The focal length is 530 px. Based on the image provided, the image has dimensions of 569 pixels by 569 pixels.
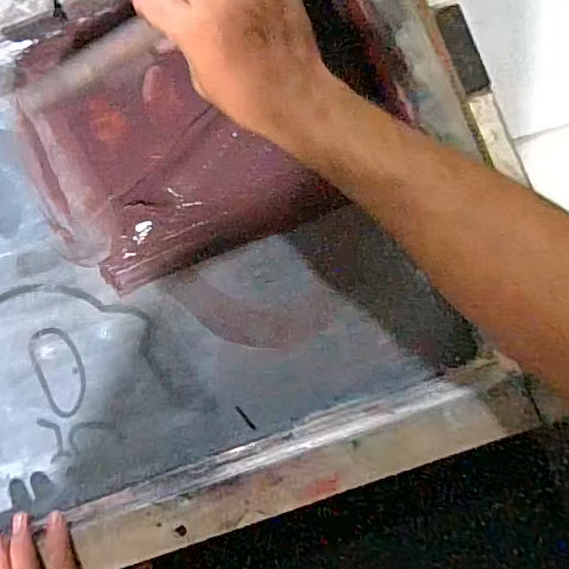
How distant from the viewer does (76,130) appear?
44.1cm

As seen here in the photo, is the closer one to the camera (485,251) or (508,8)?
(485,251)

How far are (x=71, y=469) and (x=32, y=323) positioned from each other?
12.8cm

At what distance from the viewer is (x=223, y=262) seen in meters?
0.461

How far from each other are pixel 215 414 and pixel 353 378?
0.117 metres

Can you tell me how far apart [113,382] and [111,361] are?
0.69 inches

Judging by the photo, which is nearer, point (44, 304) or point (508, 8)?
point (44, 304)

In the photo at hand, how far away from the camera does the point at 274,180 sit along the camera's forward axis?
0.452 m

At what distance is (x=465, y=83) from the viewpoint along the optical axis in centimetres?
46.4

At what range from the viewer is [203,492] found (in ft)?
1.438

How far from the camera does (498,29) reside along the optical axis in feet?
3.867

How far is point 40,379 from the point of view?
17.92 inches

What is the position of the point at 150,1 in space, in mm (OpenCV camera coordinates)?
(-87, -182, 309)

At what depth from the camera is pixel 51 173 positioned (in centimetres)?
44.1

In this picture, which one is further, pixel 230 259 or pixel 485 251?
pixel 230 259

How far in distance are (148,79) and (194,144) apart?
0.073 m

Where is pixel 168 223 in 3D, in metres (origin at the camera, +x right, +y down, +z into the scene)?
(-0.104, -0.054, 0.451)

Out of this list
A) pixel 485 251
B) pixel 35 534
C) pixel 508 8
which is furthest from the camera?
pixel 508 8

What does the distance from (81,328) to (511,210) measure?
34.2 centimetres

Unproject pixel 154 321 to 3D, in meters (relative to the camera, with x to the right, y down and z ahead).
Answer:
(-0.116, 0.029, 0.458)

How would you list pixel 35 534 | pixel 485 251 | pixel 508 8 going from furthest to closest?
1. pixel 508 8
2. pixel 35 534
3. pixel 485 251

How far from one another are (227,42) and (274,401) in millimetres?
294

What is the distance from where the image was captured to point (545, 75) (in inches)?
47.38
